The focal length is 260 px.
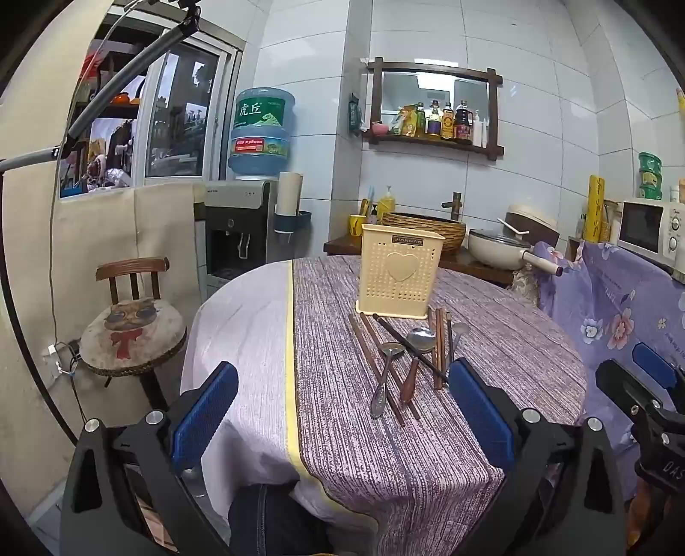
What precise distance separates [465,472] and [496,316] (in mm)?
410

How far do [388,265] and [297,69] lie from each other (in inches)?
45.84

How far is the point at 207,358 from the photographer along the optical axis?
0.301 metres

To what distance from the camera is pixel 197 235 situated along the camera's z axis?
3.294 ft

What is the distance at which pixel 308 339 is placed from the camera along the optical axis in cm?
37.7

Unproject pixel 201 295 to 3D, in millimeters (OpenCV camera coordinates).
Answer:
(-658, 40, 1087)

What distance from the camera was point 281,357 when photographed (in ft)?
1.071

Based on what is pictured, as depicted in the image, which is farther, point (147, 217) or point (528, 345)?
point (147, 217)

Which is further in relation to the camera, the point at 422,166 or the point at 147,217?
the point at 422,166

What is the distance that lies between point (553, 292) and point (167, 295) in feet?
4.919

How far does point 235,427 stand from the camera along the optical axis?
0.218 metres

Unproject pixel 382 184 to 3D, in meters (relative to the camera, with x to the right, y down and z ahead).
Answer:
(0.217, -0.576, 1.380)

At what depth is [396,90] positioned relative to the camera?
3.841ft

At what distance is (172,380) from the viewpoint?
2.710 ft

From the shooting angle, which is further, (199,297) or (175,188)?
(199,297)

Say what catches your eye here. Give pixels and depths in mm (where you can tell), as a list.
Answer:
- cream perforated utensil holder (399,274): 442 mm
- wooden chair (133,317): 540 mm
- water dispenser (240,240)
- dark chopstick (407,344): 370 mm

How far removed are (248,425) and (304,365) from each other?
0.375 feet

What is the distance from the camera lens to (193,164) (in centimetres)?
93.6
